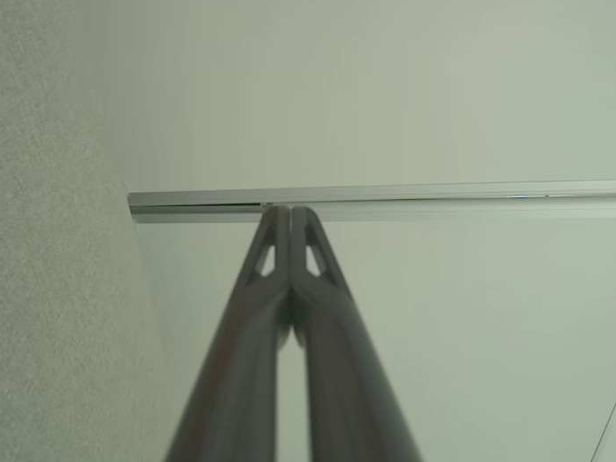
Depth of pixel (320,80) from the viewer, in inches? 25.5 in
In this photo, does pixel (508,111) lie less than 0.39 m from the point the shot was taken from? No
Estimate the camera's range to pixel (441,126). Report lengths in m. 0.690 m
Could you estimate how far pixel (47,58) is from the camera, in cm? 26.8 cm
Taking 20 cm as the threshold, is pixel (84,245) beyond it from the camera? Yes
